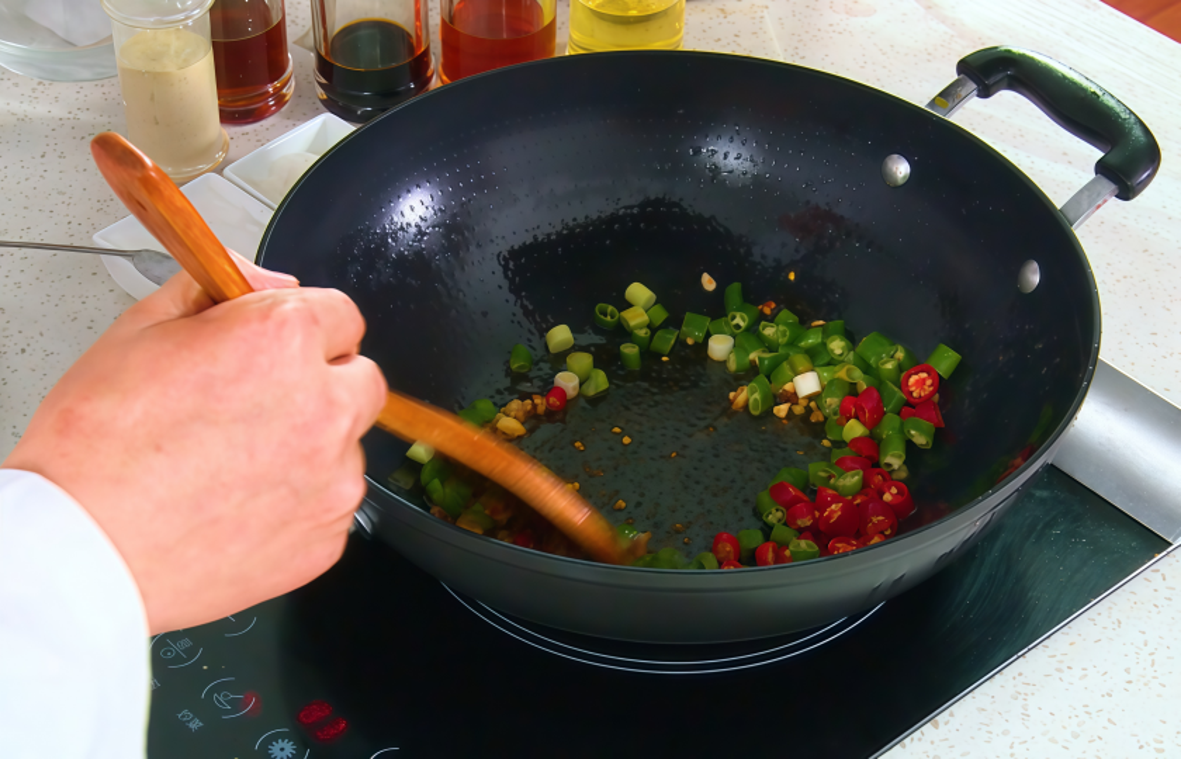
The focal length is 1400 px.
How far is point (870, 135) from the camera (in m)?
0.62
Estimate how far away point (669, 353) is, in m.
0.64
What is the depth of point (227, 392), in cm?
36.4
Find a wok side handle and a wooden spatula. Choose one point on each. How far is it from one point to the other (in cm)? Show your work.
Wok side handle: pixel (1067, 114), depth ≈ 58.2 cm
Wooden spatula: pixel (398, 406), depth ≈ 43.4 cm
Offset in the image plane ≈ 28.3 cm
Depth offset = 58.2 − 43.4 = 14.8 cm
Total distance = √(offset in the image plane² + depth offset²) = √(28.3² + 14.8²) = 31.9 cm
